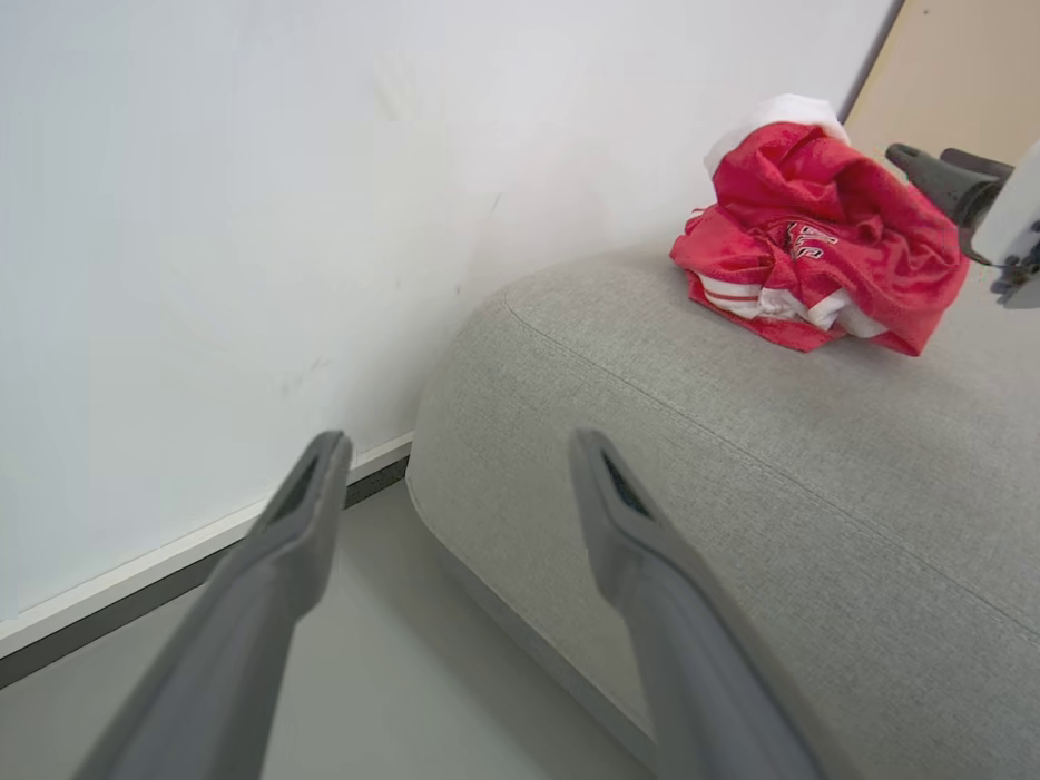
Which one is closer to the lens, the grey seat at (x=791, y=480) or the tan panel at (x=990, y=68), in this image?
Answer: That would be the grey seat.
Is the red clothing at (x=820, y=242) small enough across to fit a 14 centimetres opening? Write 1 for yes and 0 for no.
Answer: 0
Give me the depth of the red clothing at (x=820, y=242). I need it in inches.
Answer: Roughly 14.3 inches from the viewpoint.
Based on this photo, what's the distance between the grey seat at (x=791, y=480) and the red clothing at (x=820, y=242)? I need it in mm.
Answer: Looks like 173 millimetres.
